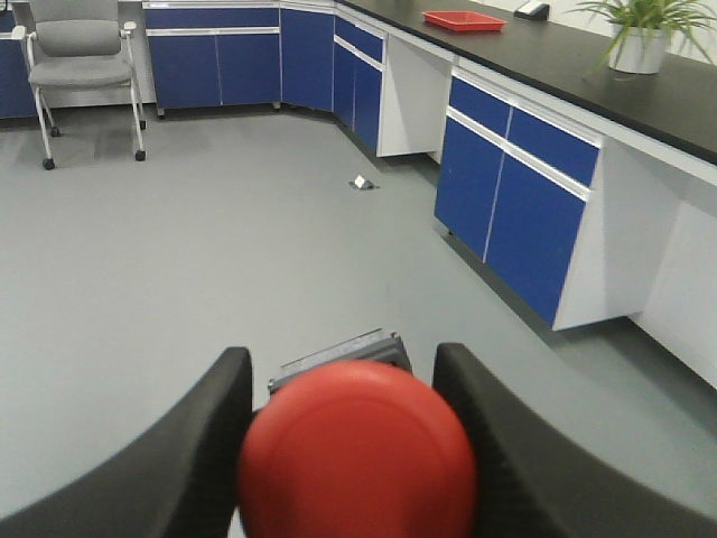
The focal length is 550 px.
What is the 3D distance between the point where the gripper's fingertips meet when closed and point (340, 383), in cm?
4.4

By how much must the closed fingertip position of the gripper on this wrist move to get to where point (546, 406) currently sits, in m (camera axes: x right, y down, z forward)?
(0.529, 0.399, 1.356)

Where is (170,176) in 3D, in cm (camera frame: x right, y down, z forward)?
(-84.6, -32.8, 268.2)

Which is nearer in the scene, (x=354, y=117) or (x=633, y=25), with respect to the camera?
(x=633, y=25)

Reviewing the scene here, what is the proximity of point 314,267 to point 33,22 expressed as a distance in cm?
221.8

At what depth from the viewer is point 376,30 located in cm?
260.4

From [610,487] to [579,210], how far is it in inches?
59.89

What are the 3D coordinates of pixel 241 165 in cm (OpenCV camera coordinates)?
(-53.6, -40.6, 283.7)

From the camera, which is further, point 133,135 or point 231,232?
point 133,135

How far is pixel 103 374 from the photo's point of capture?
151.8 centimetres

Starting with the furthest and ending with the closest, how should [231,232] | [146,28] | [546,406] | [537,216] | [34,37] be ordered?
[146,28] → [34,37] → [231,232] → [537,216] → [546,406]

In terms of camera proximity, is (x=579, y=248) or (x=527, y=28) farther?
(x=527, y=28)

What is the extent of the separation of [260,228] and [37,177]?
118.3 cm

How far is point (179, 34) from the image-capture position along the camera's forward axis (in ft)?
10.571

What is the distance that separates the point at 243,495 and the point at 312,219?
228.8 centimetres

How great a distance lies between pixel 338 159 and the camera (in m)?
2.939

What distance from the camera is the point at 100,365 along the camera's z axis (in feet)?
5.079

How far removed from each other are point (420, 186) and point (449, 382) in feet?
8.597

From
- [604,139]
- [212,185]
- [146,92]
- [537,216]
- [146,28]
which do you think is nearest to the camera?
[604,139]

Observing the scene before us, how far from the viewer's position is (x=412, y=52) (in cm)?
258.9

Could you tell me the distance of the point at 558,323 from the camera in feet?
5.380

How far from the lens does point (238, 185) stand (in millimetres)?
2612

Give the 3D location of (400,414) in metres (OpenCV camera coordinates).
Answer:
(0.007, 0.023, 0.076)

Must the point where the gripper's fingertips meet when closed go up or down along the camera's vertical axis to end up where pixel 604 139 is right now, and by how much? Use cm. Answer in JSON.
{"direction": "up", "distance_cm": 28.3}

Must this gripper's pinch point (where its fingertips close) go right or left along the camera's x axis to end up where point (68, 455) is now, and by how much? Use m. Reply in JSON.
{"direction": "left", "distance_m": 0.641}

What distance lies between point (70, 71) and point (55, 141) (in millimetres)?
479

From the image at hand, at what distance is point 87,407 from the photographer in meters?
1.419
